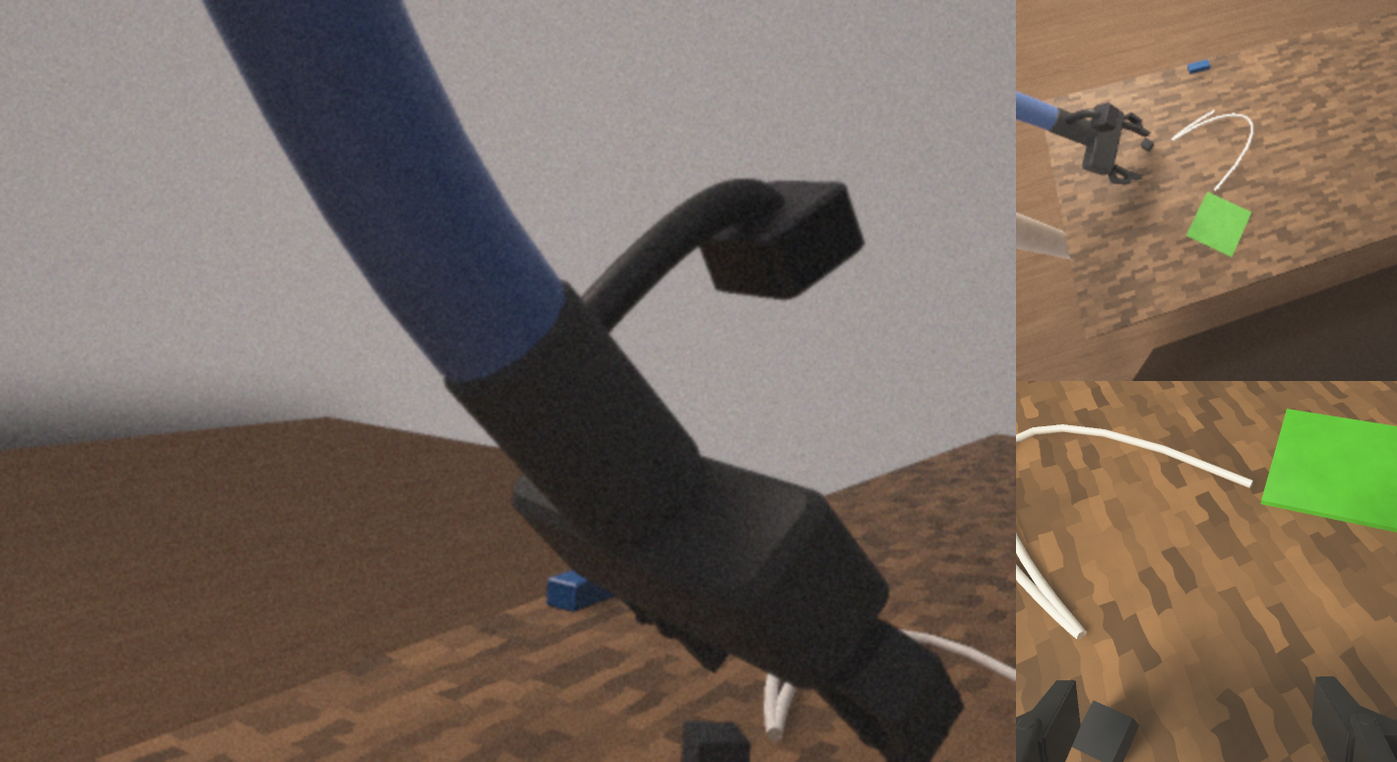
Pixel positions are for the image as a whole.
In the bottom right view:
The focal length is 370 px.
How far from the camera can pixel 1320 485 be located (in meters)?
0.262

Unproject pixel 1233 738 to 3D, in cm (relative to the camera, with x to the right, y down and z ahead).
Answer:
(1.3, 8.1, 18.1)

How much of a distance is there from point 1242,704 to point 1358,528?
0.138m

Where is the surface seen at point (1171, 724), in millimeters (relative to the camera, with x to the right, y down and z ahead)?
(-18, 75, 184)

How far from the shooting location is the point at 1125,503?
0.848 feet

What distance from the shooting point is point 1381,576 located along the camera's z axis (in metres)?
0.229

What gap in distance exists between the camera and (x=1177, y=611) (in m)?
0.216

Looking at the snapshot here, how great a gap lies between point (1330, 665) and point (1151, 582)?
111 millimetres

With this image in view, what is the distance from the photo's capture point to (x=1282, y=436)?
0.289m

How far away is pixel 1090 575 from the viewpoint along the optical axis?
22.8cm

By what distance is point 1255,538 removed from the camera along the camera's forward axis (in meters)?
0.243

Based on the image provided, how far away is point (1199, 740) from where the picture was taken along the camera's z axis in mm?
181

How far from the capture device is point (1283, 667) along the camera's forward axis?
19.9 cm

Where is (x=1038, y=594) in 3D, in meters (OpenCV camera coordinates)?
(-0.099, 0.013, 0.214)
